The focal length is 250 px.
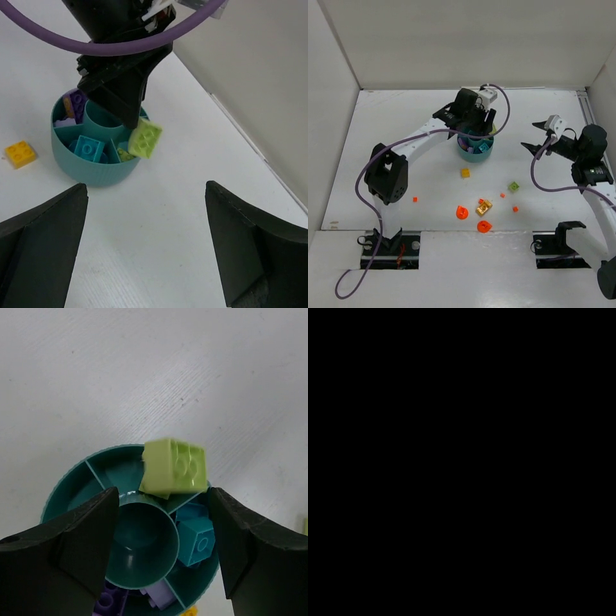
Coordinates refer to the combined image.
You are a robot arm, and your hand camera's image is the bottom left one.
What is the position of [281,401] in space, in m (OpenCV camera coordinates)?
(0.166, -0.078, 0.315)

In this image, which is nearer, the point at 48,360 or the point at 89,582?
the point at 89,582

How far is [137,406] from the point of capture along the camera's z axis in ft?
0.99

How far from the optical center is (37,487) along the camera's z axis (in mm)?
289

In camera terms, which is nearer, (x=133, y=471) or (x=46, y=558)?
(x=46, y=558)

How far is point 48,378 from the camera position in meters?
0.30

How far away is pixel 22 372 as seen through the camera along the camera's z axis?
29.5cm

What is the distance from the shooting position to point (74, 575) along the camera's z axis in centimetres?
8.7

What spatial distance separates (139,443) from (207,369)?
4.91 inches

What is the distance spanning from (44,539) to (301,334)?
39.0 cm

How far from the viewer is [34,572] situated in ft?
0.21

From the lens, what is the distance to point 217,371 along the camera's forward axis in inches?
12.25

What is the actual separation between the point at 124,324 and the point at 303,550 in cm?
32.7

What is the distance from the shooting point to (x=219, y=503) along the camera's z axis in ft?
0.37

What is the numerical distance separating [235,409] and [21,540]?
0.29 metres

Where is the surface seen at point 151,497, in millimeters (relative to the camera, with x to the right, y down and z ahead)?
(-2, 29, 207)
